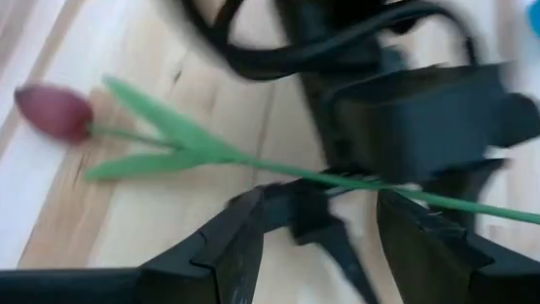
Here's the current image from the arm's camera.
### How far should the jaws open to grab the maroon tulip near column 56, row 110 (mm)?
roughly 33 millimeters

